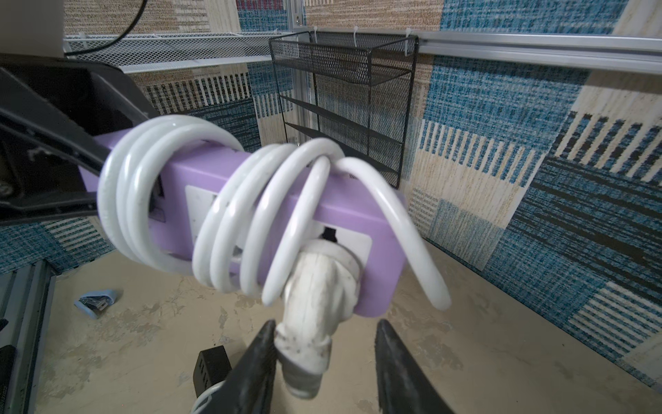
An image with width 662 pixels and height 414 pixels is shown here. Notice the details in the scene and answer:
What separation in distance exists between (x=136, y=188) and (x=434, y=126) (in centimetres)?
50.8

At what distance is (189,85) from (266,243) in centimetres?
64.6

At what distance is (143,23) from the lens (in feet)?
1.584

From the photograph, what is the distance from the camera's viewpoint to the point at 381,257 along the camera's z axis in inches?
3.90

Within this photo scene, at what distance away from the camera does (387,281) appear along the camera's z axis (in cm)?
10.4

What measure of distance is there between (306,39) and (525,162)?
1.826 ft

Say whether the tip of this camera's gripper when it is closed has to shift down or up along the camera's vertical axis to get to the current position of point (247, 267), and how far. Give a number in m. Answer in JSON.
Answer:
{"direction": "up", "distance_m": 0.027}

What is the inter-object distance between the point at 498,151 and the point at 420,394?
0.461m

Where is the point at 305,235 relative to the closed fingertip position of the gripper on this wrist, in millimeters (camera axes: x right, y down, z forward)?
(-10, -39, 1)

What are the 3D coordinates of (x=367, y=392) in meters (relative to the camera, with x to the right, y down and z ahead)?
(0.059, 0.256, 0.340)

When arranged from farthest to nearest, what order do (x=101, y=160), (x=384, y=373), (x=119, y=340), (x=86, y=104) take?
(x=119, y=340) → (x=86, y=104) → (x=101, y=160) → (x=384, y=373)

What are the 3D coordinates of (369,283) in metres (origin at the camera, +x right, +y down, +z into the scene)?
(0.019, 0.033, 0.105)

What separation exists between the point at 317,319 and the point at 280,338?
1.5 centimetres

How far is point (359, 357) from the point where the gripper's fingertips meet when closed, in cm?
33.6

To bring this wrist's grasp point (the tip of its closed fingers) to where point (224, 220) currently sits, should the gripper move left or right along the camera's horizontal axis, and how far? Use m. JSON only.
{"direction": "left", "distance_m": 0.039}

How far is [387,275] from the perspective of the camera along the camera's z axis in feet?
0.337

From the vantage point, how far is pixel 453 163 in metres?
0.477

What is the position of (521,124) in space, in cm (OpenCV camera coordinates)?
(30.8, -11.8, 36.8)

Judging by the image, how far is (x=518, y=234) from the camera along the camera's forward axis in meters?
0.428

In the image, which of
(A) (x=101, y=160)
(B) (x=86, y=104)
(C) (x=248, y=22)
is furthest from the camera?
(C) (x=248, y=22)

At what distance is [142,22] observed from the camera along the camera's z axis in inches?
18.99

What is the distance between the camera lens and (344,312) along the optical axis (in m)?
0.093

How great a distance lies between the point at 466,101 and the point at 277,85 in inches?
20.58

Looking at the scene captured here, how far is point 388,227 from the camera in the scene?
0.306 feet

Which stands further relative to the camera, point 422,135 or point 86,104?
point 422,135

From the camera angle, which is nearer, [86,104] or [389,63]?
[86,104]

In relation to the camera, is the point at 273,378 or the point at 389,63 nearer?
the point at 273,378
